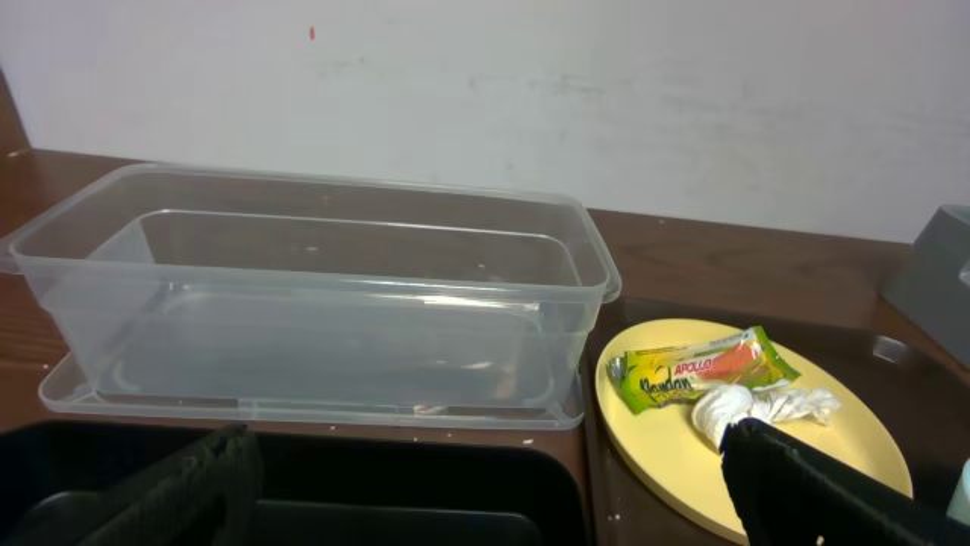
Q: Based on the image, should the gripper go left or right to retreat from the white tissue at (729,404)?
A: Left.
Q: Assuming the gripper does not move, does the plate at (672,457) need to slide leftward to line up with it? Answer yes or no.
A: Yes.
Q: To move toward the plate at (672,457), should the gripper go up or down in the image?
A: Down.
